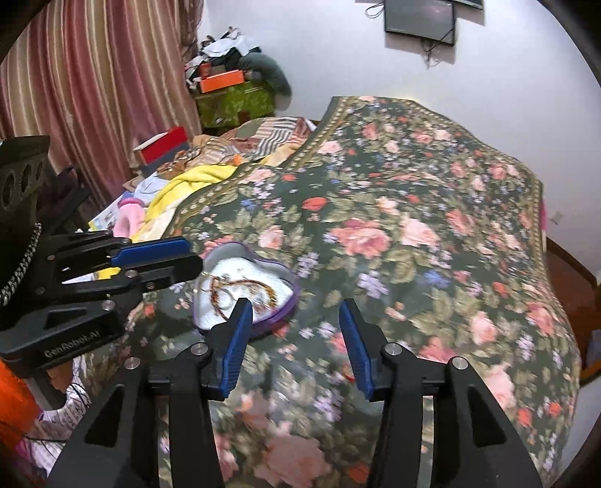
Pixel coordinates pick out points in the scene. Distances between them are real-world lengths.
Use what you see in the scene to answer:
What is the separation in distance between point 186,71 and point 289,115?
0.943 meters

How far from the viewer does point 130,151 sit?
1.292m

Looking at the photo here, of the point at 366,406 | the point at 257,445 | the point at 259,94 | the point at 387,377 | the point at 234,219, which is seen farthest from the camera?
the point at 259,94

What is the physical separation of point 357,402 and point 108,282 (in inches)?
7.85

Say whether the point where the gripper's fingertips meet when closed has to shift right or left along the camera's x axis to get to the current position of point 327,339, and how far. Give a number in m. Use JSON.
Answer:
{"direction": "right", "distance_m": 0.031}

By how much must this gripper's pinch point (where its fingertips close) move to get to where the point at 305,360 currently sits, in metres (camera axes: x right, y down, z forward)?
(0.010, 0.063, 0.060)

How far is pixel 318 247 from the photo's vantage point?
0.250 m

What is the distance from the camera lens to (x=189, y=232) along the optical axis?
295 millimetres

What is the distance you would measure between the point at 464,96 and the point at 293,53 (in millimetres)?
1151

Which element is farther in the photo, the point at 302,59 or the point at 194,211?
the point at 302,59

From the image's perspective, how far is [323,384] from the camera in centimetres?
17.3

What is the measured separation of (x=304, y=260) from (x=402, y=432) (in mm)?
215

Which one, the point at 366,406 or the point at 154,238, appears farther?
the point at 154,238

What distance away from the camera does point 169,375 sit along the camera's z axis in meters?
0.065

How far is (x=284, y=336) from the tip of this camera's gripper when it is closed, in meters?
0.090

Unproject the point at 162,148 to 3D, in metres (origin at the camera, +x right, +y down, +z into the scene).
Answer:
(-0.664, -0.510, 0.968)

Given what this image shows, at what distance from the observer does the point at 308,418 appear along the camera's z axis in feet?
0.500

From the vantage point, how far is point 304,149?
55.4 centimetres

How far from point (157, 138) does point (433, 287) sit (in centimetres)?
125.5

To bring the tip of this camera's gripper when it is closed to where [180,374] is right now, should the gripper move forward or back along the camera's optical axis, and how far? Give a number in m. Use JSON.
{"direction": "back", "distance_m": 0.068}

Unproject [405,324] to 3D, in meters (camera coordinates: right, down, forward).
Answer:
(0.103, 0.070, 0.188)

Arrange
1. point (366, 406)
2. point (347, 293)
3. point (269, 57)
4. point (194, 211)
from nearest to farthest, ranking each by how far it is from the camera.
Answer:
point (366, 406) < point (347, 293) < point (194, 211) < point (269, 57)

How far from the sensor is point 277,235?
283 millimetres

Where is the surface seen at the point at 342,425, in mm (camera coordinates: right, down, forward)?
(41, 146, 147)

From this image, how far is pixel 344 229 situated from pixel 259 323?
13.8cm

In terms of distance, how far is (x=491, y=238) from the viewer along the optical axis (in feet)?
1.166

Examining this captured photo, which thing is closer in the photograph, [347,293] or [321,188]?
[347,293]
